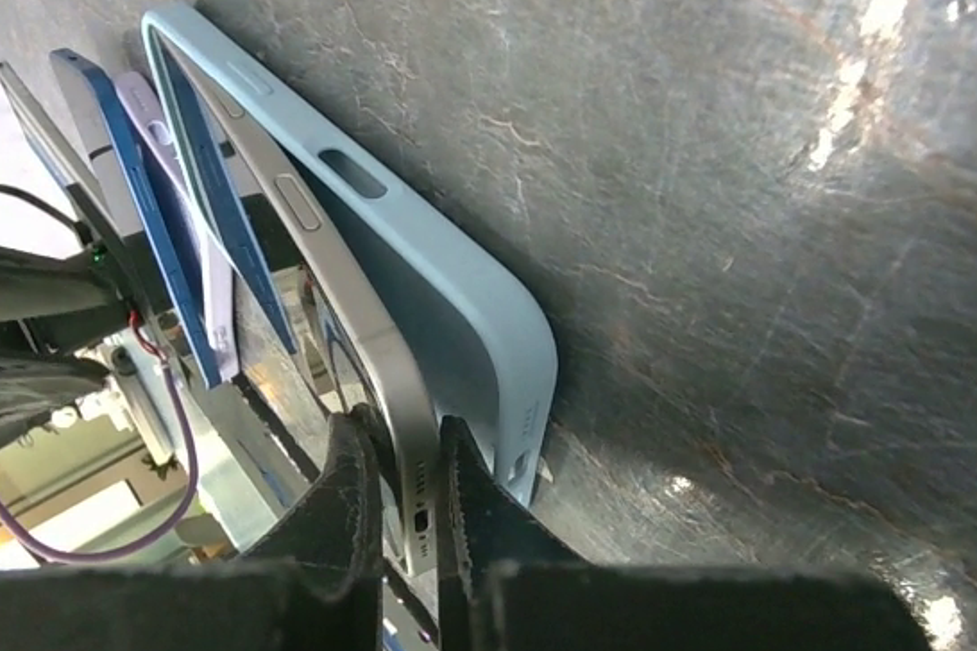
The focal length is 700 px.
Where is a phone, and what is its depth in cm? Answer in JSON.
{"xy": [86, 88], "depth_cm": 24.6}
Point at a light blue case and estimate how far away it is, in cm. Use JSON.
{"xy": [476, 333], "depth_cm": 10.9}
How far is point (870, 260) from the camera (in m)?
0.07
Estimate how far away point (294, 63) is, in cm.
15.1
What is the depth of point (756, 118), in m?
0.07
